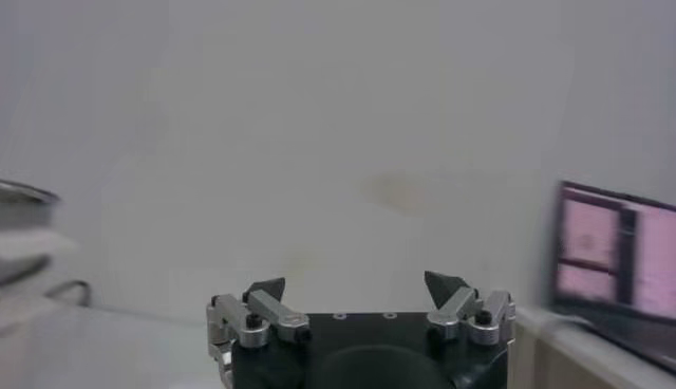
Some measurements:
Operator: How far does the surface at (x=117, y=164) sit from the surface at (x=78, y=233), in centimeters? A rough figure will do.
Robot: 14 cm
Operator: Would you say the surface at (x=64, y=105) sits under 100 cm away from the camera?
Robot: Yes
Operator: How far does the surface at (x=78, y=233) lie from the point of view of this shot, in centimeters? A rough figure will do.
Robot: 63 cm
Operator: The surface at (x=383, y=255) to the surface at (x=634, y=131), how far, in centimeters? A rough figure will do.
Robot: 60 cm
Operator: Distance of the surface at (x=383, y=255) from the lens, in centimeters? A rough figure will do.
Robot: 68 cm
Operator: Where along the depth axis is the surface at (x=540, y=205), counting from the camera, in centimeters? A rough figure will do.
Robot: 71 cm
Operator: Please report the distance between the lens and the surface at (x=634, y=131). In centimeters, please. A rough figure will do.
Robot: 73 cm
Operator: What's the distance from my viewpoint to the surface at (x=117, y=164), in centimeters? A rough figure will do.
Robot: 64 cm
